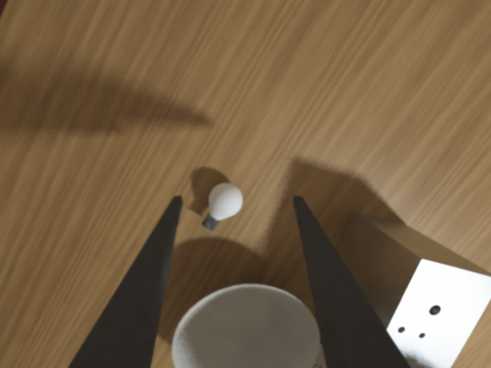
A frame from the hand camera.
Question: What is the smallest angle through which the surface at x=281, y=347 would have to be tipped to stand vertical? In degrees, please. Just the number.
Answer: 47

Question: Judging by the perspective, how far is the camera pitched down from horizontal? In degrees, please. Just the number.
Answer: 73

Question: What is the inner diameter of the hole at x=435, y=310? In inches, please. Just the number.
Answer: 0.3

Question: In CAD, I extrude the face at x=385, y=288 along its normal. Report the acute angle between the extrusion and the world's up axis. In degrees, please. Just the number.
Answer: 90

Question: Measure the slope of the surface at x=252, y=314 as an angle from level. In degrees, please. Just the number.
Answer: 0

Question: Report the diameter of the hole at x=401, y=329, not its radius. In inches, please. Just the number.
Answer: 0.2

